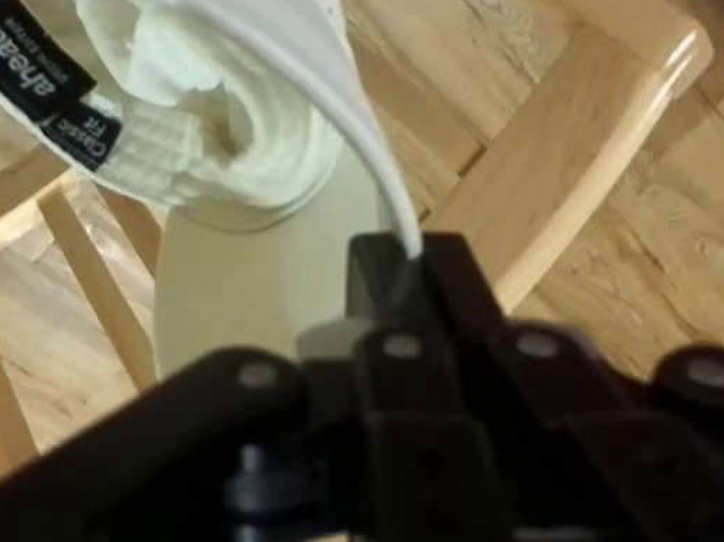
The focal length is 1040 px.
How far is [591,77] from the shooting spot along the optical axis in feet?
1.80

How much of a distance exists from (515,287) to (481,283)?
40.4 centimetres

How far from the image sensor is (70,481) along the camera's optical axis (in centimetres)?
10.1

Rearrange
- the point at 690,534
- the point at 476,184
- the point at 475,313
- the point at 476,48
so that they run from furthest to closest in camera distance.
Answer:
the point at 476,48 → the point at 476,184 → the point at 475,313 → the point at 690,534

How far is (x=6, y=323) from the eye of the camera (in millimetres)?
1484

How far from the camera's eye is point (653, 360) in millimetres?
2238

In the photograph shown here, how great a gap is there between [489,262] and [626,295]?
1.60m

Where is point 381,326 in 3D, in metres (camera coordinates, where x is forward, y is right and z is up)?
(0.141, 0.002, -0.007)

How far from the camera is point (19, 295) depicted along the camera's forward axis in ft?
4.81

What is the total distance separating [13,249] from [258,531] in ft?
4.54

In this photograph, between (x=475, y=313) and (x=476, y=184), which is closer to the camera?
(x=475, y=313)

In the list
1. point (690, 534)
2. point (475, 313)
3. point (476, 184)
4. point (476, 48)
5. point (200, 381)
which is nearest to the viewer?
point (690, 534)

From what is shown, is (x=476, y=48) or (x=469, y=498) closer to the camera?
(x=469, y=498)

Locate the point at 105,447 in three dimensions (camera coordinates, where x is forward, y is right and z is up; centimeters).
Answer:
(10.7, -2.7, -1.8)

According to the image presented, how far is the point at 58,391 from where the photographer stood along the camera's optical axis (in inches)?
62.74

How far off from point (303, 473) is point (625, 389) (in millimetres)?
40

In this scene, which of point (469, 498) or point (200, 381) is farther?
point (200, 381)

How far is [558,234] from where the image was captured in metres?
0.55

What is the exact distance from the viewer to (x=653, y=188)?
1.96 meters

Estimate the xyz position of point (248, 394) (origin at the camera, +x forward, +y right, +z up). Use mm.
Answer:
(117, -13, -14)

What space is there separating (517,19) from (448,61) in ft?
0.40

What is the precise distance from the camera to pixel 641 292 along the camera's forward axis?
2103 mm

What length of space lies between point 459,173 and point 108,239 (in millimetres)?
278
